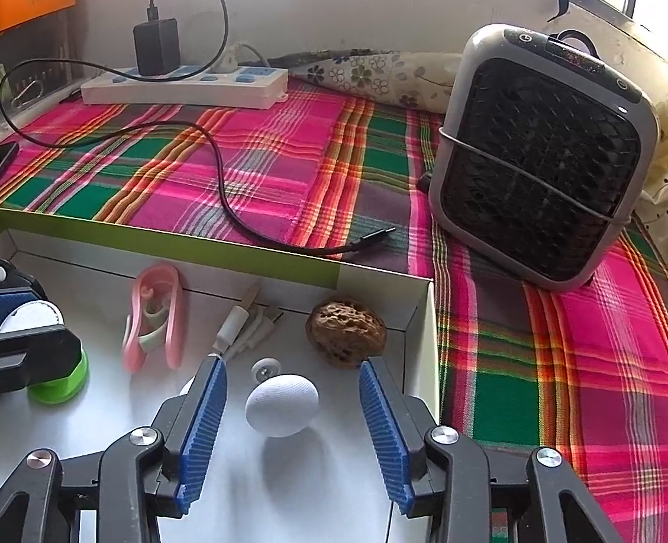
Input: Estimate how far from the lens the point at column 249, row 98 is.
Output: Approximately 12.7 inches.
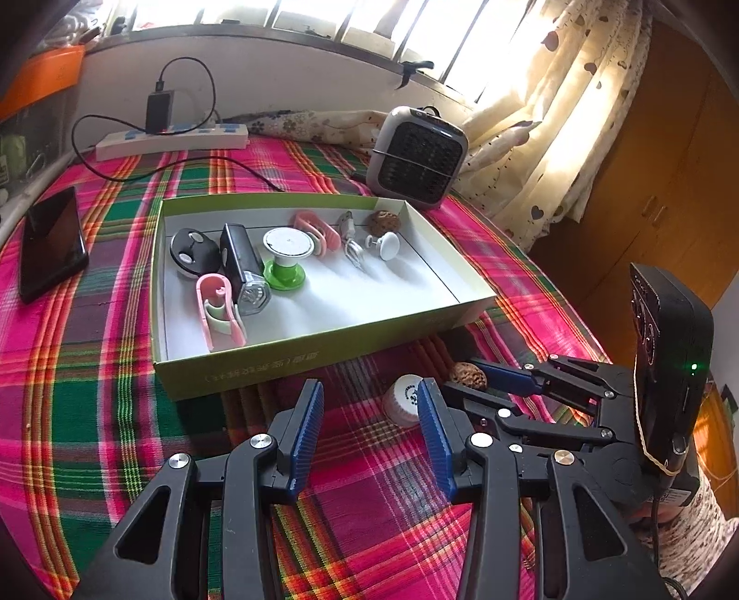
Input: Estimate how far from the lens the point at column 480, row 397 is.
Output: Approximately 5.9 inches.
